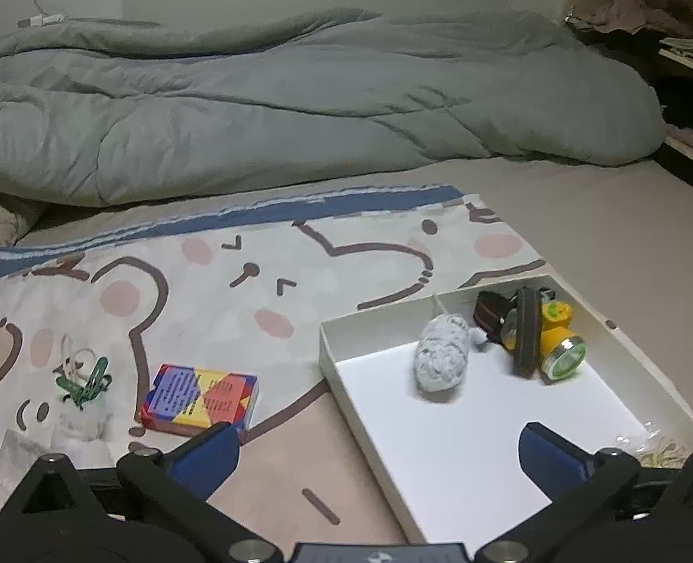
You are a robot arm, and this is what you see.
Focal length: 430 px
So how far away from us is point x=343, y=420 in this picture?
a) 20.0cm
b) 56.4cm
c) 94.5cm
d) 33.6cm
d

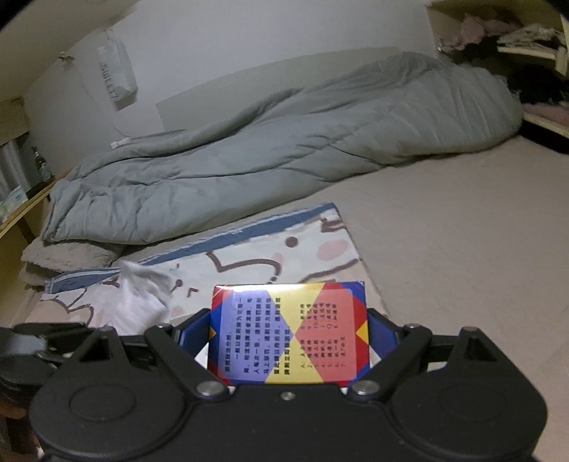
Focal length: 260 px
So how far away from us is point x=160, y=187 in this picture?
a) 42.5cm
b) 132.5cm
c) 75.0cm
c

